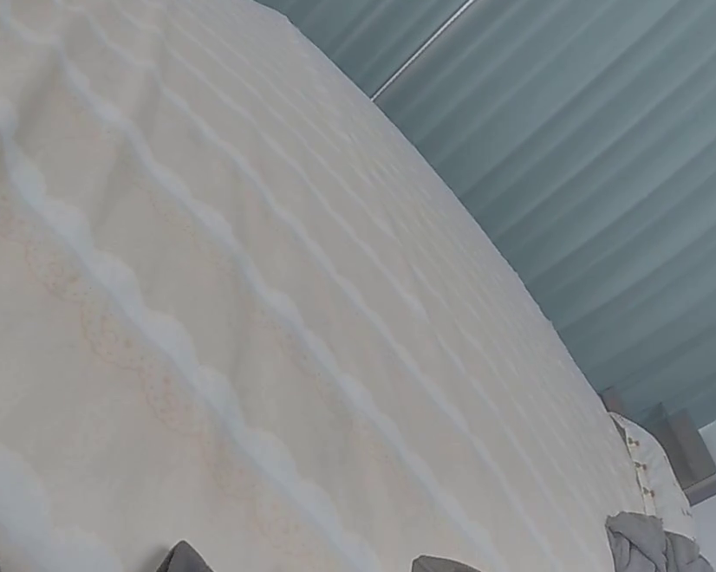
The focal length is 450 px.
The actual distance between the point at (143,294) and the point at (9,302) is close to 5.1cm.
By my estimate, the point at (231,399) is 15.4cm from the camera.
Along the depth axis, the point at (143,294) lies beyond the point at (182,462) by 2.8cm.
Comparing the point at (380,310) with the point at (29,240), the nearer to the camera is the point at (29,240).
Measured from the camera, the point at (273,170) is 31.7cm away.
